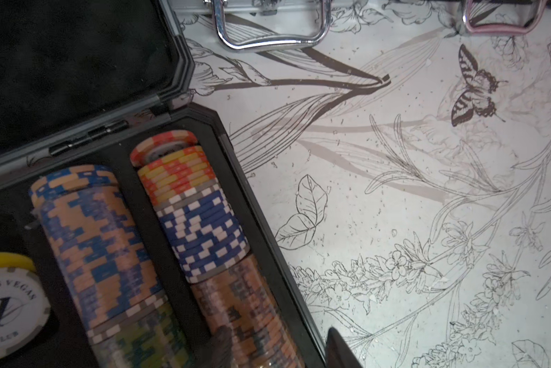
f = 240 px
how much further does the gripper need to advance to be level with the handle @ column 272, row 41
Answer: approx. 7.5 in
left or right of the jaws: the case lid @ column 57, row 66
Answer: left
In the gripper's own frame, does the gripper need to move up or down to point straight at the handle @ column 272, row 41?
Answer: up
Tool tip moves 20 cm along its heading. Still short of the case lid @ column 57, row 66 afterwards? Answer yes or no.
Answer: no
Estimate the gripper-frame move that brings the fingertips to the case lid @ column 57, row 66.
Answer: left by 4.9 in / up by 3.7 in / forward by 3.5 in
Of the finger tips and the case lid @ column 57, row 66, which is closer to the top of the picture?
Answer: the case lid @ column 57, row 66
